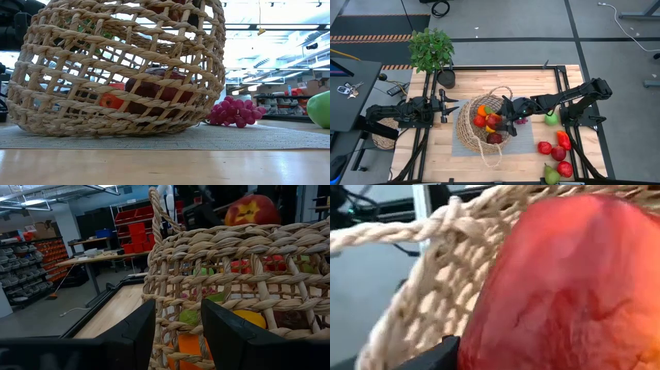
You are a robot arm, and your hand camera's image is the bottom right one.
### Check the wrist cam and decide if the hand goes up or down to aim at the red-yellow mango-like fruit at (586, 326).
Up

